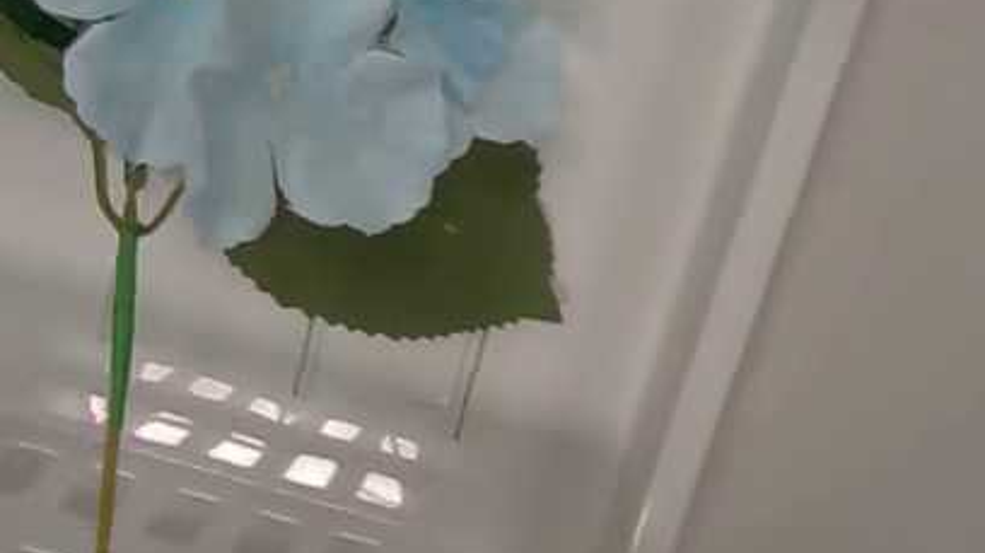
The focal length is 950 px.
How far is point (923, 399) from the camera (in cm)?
29.8
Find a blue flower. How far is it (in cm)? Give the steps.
Pixel: (300, 68)
Endpoints: (196, 78), (438, 78)
Size in the image = 438 - 196 = 242 px
True size ≈ 4.8 cm
Depth = focal length × true size / size in the image = 950 × 4.8 / 242 = 18.8 cm
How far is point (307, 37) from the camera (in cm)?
18.9
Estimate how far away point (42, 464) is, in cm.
27.8
